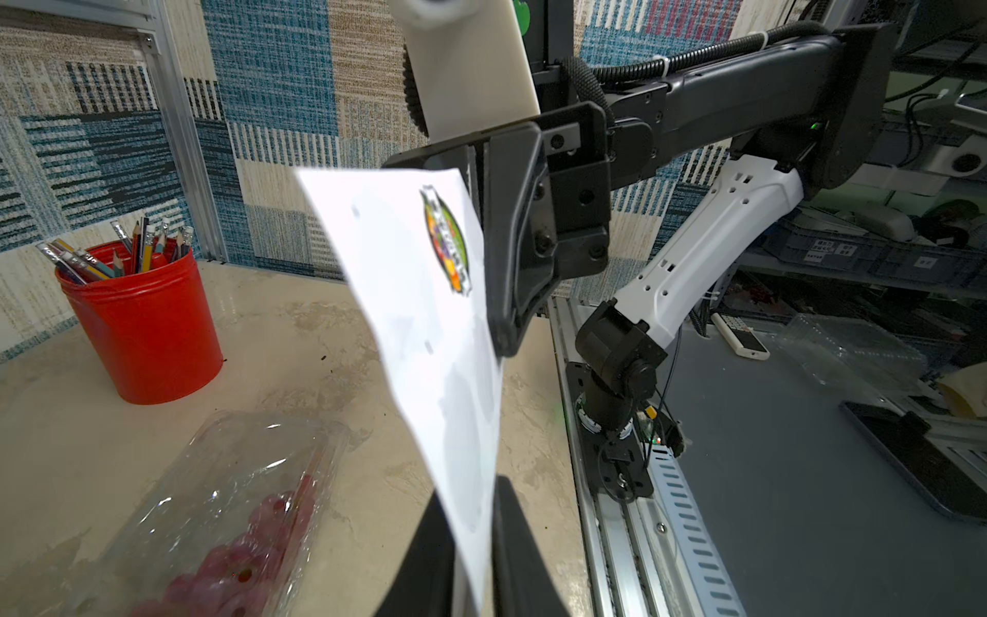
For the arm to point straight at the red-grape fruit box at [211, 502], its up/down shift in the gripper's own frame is 22 centimetres down.
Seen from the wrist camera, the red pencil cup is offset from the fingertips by 35 centimetres to the left.
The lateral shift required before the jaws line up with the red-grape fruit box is 25 centimetres to the left.
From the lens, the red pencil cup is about 36 centimetres away.
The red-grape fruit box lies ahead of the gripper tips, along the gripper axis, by 15 centimetres.
